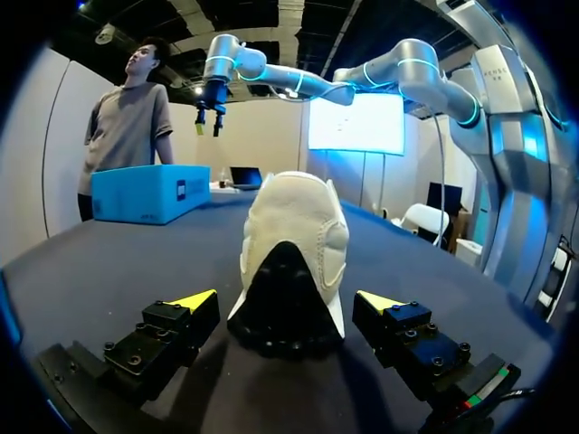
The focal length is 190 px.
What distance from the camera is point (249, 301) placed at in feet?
0.351

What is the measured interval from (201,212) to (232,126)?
2.188 meters

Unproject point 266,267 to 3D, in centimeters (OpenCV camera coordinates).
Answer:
(-1.1, 2.4, 9.9)

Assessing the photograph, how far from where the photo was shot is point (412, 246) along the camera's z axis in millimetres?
355

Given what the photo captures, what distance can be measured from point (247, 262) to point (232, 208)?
1.752 feet

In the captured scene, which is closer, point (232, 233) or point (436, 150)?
point (232, 233)

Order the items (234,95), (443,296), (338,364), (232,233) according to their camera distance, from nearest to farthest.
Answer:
(338,364) → (443,296) → (232,233) → (234,95)

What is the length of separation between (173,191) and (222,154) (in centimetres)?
218.1

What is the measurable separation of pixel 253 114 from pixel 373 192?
1826 millimetres

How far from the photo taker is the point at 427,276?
225mm

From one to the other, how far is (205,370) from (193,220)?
0.413 meters

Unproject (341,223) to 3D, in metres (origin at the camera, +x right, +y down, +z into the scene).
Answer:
(0.033, 0.002, 0.114)

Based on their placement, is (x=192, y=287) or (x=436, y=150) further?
(x=436, y=150)

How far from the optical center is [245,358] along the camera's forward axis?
0.107 meters

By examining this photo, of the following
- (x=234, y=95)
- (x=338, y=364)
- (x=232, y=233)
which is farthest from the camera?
(x=234, y=95)

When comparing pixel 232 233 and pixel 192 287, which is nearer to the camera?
pixel 192 287

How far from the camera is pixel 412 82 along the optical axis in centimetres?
29.3

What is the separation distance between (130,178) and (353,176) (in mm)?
2221

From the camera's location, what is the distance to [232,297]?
0.583 feet

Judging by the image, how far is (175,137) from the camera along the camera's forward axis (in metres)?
2.056

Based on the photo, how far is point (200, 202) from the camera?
62.2 cm

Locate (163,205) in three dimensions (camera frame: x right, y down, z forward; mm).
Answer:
(-287, -36, 372)

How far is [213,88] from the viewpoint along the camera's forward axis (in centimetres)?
45.8
